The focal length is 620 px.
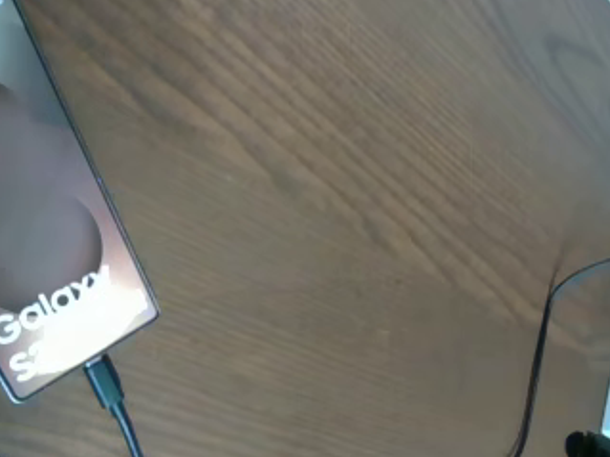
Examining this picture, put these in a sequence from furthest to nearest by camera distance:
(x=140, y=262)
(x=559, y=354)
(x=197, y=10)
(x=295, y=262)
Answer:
(x=559, y=354)
(x=295, y=262)
(x=197, y=10)
(x=140, y=262)

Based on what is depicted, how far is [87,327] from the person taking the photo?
0.28m

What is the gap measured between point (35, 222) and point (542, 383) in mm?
474

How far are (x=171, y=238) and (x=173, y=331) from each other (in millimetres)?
49

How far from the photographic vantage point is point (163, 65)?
0.32 meters

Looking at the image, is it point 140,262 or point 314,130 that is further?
point 314,130

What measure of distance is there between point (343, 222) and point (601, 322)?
0.39 m

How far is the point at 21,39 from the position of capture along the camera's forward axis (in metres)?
0.26

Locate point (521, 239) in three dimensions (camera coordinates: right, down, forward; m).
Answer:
(0.187, 0.010, 0.542)

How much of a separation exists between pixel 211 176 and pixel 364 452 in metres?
0.22

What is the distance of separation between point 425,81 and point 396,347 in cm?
19.1

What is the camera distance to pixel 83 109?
0.948 feet

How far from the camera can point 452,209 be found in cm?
47.5

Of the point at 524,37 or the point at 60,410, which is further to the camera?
the point at 524,37

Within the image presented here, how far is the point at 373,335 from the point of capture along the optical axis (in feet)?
1.38

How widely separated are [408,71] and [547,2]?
211 mm

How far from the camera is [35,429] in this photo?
27.5cm

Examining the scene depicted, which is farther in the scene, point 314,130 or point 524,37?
point 524,37

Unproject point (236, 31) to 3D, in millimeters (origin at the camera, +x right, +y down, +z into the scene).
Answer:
(-38, -108, 345)

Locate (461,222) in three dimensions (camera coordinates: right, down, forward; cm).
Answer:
(12.1, -0.4, 48.4)

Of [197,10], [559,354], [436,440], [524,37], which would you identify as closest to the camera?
[197,10]

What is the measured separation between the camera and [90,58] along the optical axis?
29.1cm

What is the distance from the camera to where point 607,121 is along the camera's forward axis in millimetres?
647
